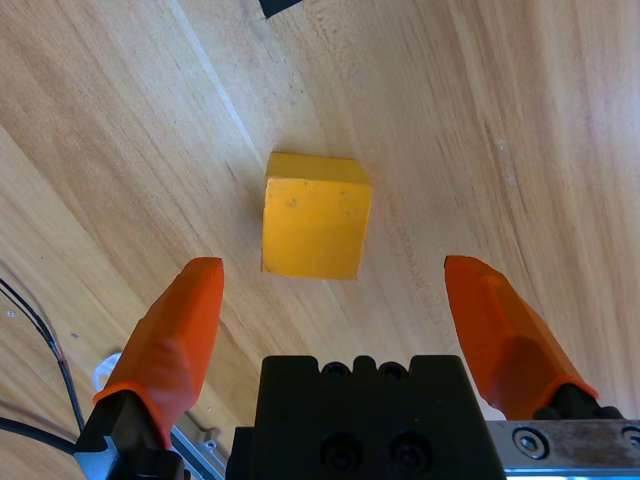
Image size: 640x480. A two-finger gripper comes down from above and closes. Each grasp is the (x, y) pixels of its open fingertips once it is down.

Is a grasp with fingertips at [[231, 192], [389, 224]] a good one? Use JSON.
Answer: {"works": true}

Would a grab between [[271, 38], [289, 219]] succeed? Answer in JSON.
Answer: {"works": false, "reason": "finger_hits_object"}

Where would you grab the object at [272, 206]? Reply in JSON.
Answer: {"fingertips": [[242, 198], [381, 211]]}

